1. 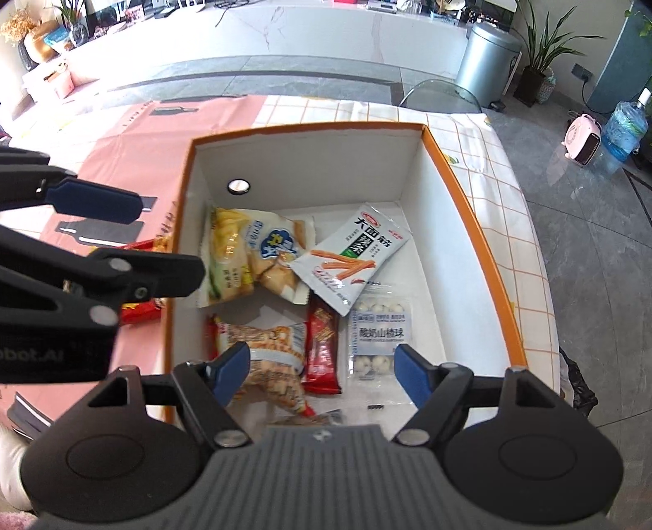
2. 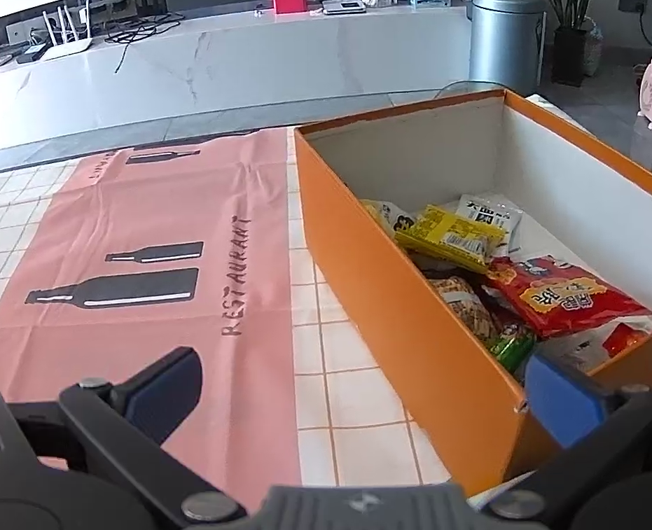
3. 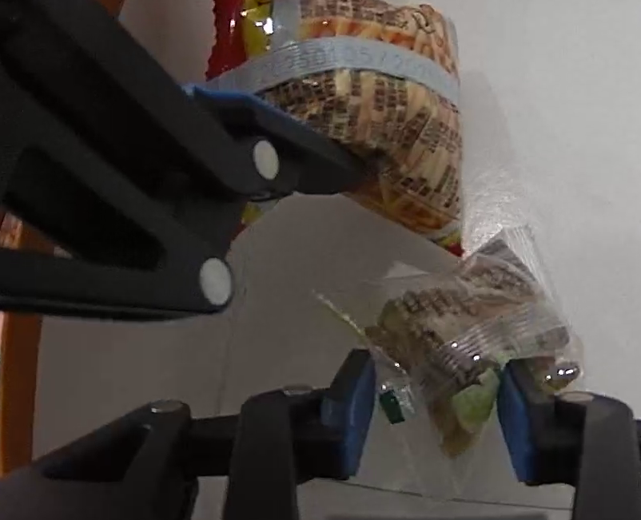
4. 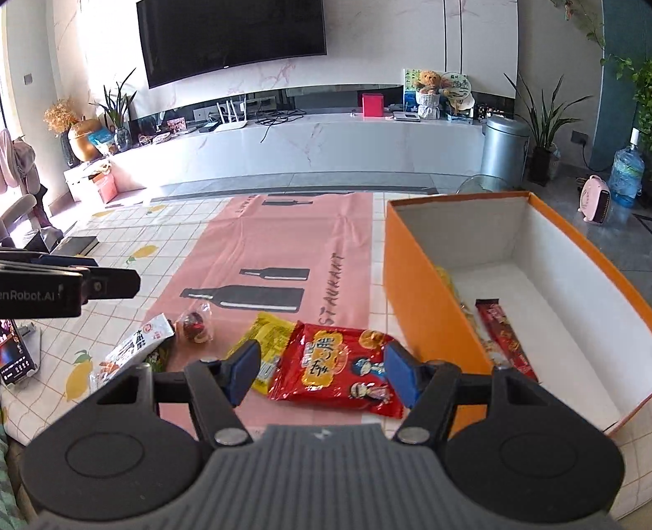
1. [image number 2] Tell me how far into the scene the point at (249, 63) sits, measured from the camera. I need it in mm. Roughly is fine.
1730 mm
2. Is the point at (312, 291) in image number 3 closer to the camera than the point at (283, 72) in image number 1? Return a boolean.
True
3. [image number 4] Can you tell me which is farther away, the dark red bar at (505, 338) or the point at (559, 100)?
The point at (559, 100)
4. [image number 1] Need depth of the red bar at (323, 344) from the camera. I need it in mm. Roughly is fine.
259 mm
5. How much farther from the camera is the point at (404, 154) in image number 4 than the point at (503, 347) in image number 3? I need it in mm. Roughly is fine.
1519 mm
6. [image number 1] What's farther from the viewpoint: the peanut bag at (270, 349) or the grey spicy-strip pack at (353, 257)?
The grey spicy-strip pack
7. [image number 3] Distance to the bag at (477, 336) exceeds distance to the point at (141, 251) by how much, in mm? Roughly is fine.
45 mm
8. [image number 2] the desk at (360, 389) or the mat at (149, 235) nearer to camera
The desk
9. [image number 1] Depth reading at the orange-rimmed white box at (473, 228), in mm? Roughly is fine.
209 mm
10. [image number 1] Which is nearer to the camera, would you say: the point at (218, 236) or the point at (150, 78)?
The point at (218, 236)
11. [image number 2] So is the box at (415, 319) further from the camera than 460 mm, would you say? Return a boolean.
False
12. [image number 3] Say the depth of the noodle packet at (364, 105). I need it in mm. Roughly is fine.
139 mm
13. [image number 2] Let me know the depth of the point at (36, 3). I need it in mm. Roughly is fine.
1677 mm
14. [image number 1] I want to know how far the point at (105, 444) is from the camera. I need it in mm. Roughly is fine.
43 mm
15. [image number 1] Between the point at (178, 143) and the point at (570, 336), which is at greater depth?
The point at (570, 336)
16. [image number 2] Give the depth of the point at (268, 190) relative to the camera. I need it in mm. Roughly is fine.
559 mm
